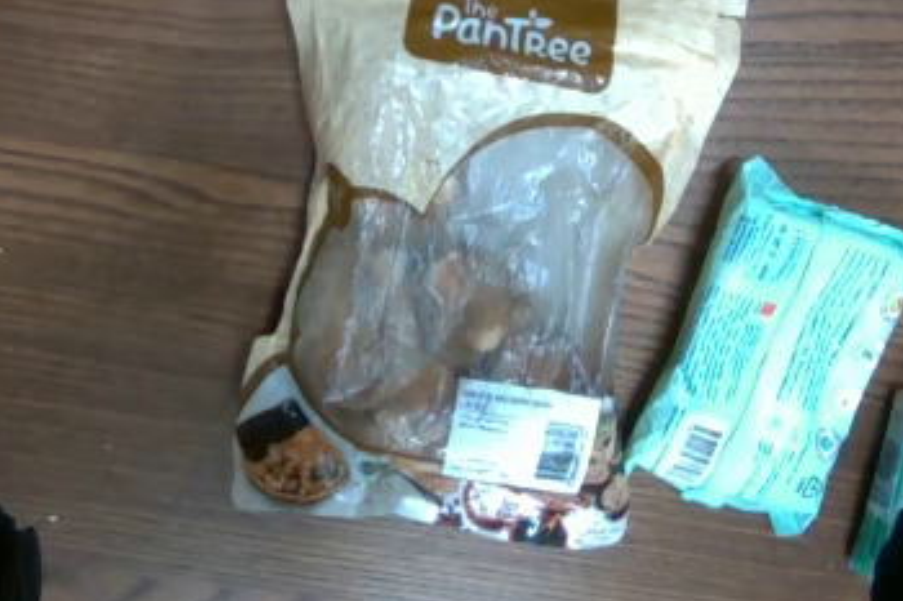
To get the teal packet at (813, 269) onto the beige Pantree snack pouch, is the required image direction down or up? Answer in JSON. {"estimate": "up"}
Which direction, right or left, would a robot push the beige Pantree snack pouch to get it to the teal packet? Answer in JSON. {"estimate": "right"}
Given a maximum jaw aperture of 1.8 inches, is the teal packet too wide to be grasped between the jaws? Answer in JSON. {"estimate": true}
